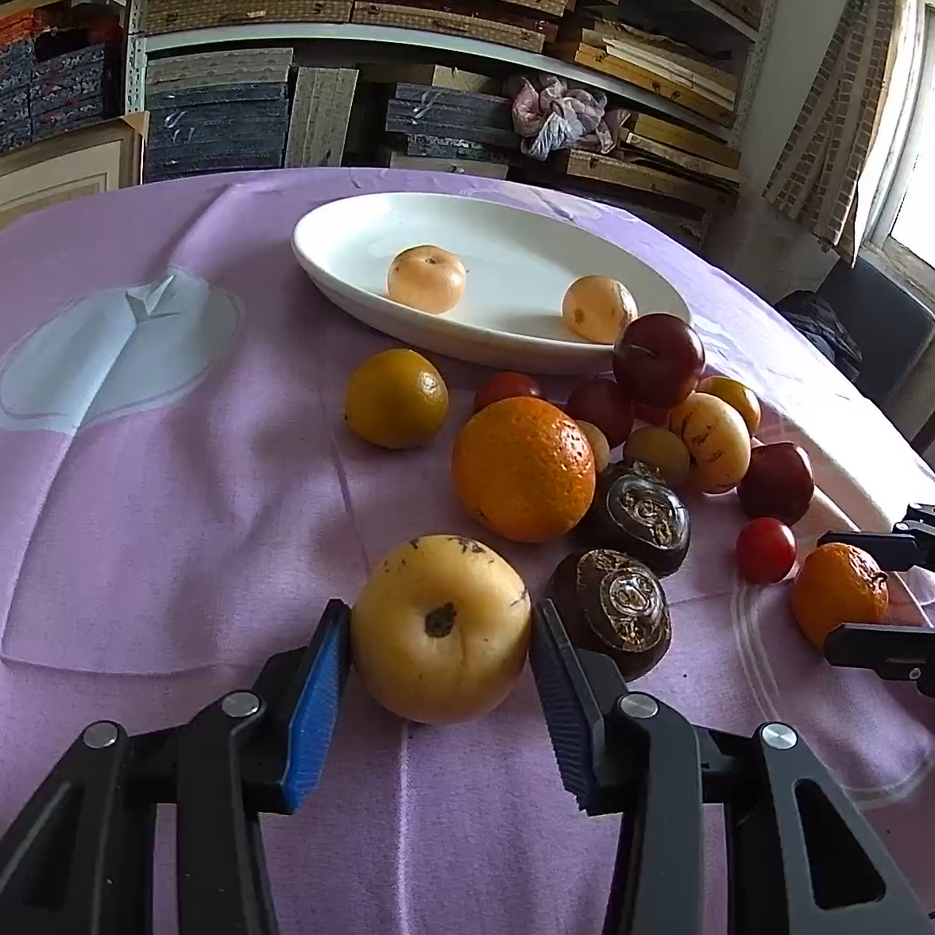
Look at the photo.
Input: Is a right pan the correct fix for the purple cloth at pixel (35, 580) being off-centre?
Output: No.
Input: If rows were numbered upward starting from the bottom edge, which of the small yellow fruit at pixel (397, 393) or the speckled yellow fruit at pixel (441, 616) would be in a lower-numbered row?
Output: The speckled yellow fruit.
